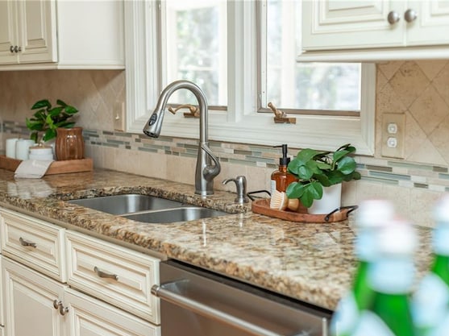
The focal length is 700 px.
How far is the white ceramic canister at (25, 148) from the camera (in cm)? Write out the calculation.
Opposite edges: (23, 138), (23, 160)
Real size ≈ 10.1 cm
Size in the image = 160 - 138 = 22 px
Depth = focal length * real size / size in the image = 700 * 10.1 / 22 = 321.4 cm
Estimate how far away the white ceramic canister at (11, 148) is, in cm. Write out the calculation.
Opposite edges: (13, 137), (10, 158)
Real size ≈ 9.8 cm
Size in the image = sqrt((13 - 10)^2 + (158 - 137)^2) = 21 px
Depth = focal length * real size / size in the image = 700 * 9.8 / 21 = 326.7 cm
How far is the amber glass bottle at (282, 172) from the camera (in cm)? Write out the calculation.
Opposite edges: (283, 144), (284, 192)
Real size ≈ 13.9 cm
Size in the image = sqrt((284 - 283)^2 + (192 - 144)^2) = 48 px
Depth = focal length * real size / size in the image = 700 * 13.9 / 48 = 202.7 cm
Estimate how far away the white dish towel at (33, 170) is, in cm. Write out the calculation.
Opposite edges: (14, 176), (52, 161)
Real size ≈ 17.5 cm
Size in the image = sqrt((52 - 14)^2 + (176 - 161)^2) = 41 px
Depth = focal length * real size / size in the image = 700 * 17.5 / 41 = 298.8 cm
